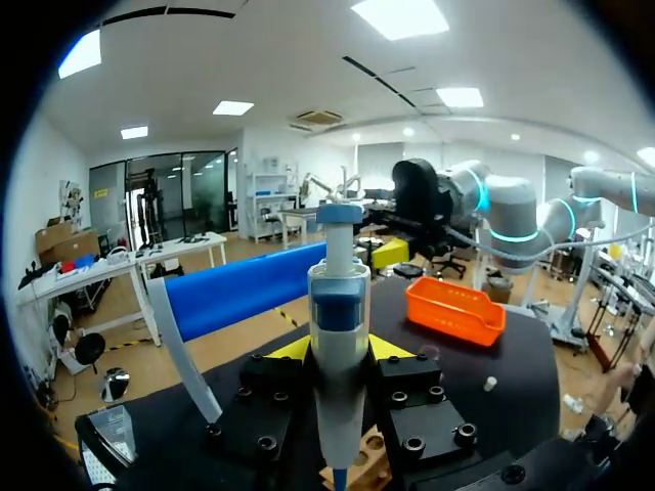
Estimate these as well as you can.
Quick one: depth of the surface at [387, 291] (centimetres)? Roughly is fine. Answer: 77 cm
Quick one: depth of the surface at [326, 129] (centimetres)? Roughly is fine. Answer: 449 cm
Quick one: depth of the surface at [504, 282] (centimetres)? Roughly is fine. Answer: 184 cm
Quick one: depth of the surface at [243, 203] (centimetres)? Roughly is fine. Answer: 447 cm
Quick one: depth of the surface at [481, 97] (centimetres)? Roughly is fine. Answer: 188 cm
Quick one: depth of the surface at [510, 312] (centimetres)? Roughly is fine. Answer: 57 cm
